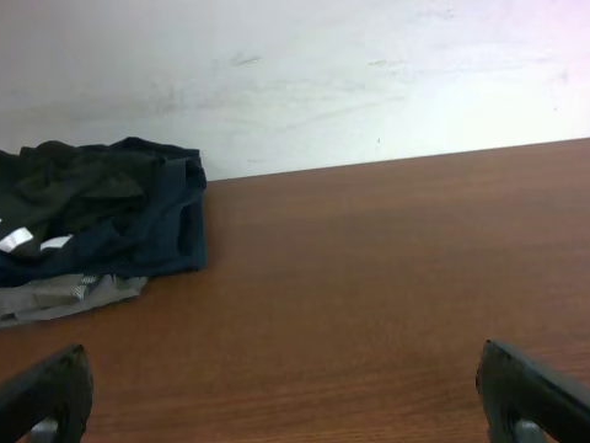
Operator: How far does point (462, 78) lie from the point of view of this shot? Reply in plain English.
Robot: The camera is 573 millimetres from point (462, 78).
Operator: Estimate how far point (155, 367) lies from point (320, 238) in the physical scene. Reply in plain English.
Robot: Looks like 223 millimetres.
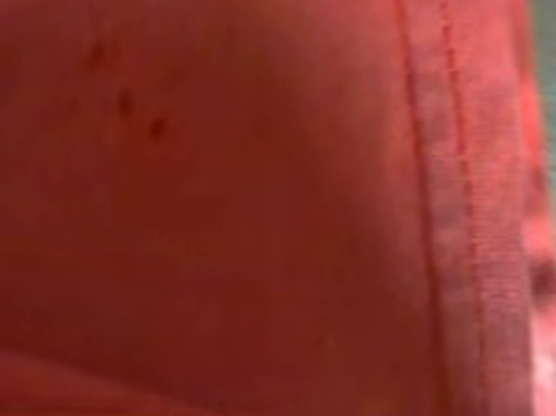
Operator: How far does point (470, 6) lie from the point of view of this shot? Reply in plain English.
Robot: The camera is 128 millimetres from point (470, 6).
Operator: Estimate how far point (554, 227) lies from point (171, 21) in the physical scene. Reply in plain English.
Robot: Looks like 77 millimetres.
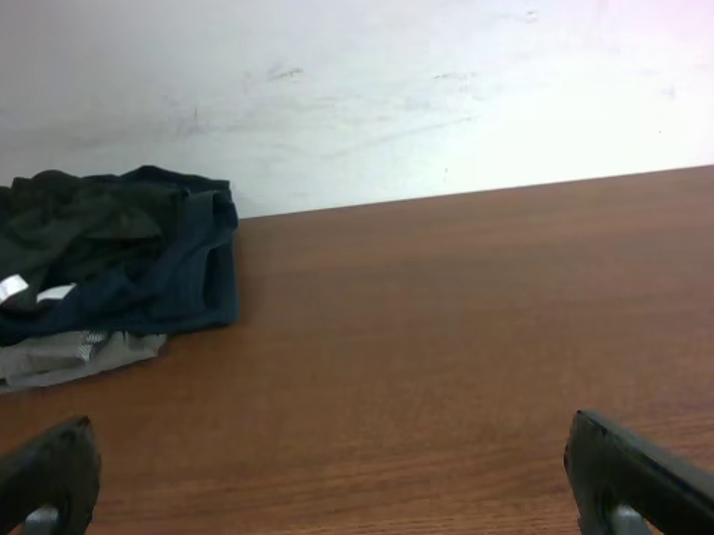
Operator: How far does point (310, 52) lie from the point of view of this shot? Reply in plain English.
Robot: The camera is 543 millimetres from point (310, 52).
Operator: Estimate how far point (359, 497) lies from point (378, 253) in the physical scene. Reply in plain English.
Robot: Looks like 287 millimetres.
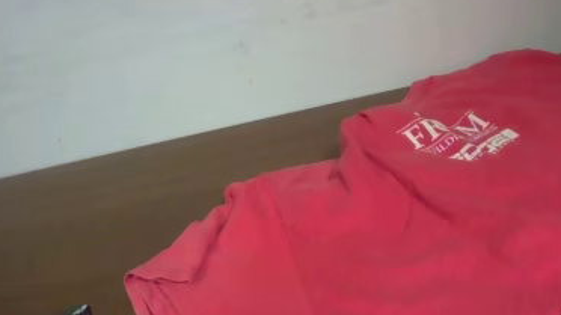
Operator: How far does point (459, 211) lie from the point of view of this shot? Reply in plain English.
Robot: The camera is 363 millimetres from point (459, 211).
Operator: Estimate how far point (32, 288) lies from point (441, 169) in the physical scene. Reply in plain English.
Robot: Looks like 371 millimetres.
